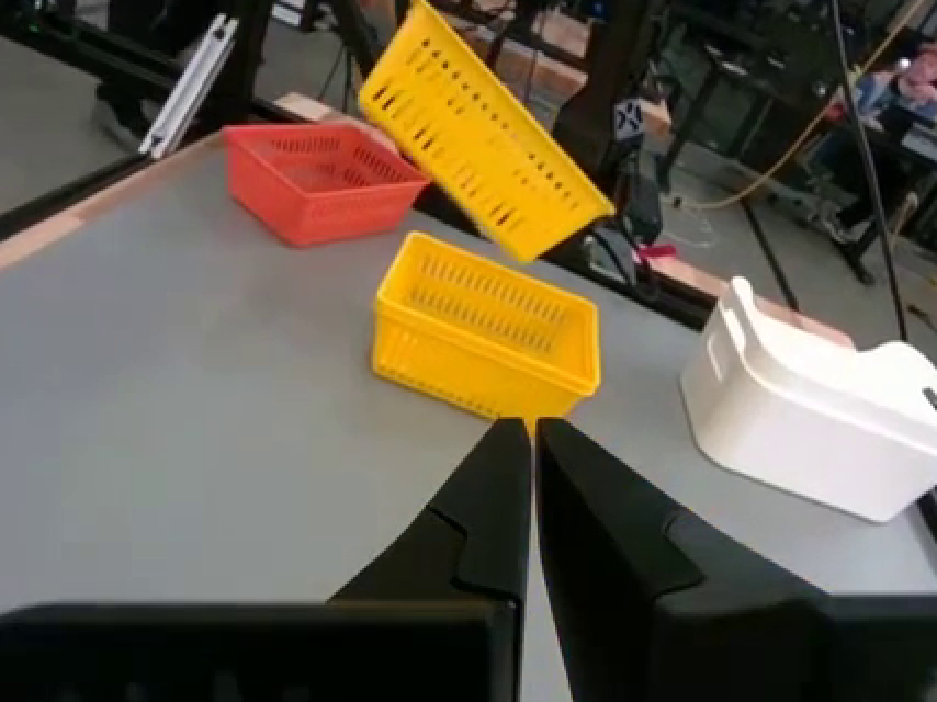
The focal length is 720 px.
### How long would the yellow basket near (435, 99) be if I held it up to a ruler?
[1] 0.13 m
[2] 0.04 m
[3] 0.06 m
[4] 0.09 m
[1]

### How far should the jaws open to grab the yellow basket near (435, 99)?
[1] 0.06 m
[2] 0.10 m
[1]

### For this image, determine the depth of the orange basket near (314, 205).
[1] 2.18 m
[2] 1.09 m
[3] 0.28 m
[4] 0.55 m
[4]

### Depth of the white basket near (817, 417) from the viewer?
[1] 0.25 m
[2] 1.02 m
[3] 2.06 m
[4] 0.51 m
[4]

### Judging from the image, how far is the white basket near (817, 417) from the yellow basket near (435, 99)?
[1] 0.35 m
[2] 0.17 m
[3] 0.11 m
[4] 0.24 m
[1]

